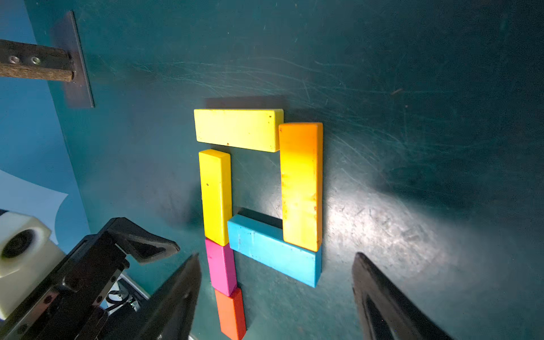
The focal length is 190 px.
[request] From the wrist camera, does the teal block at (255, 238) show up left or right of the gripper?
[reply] left
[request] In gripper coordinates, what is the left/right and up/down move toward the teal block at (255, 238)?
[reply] left 1.5 cm, then down 4.5 cm
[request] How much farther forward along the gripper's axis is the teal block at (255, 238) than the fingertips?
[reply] 6.2 cm
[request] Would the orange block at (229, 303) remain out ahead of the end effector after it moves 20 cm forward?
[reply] nope
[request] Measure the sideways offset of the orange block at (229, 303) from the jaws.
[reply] left 4.9 cm
